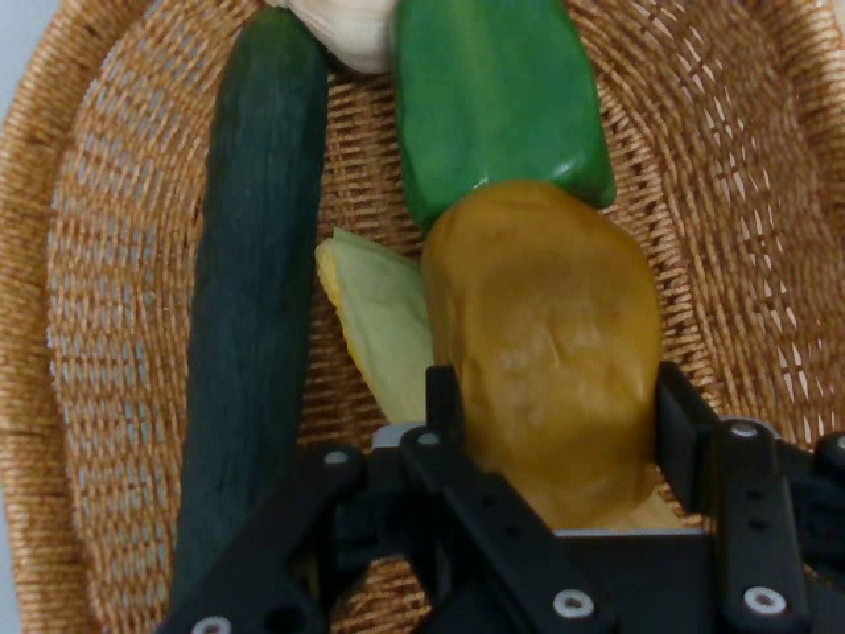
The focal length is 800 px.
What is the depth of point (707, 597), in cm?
10.3
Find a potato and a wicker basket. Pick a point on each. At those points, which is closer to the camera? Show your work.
Potato: at (541, 332), depth ~ 17.2 cm
Wicker basket: at (740, 172), depth ~ 24.3 cm
Depths: 17.2 < 24.3
Closer to the camera: potato
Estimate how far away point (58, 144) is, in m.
0.263
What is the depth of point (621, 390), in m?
0.169
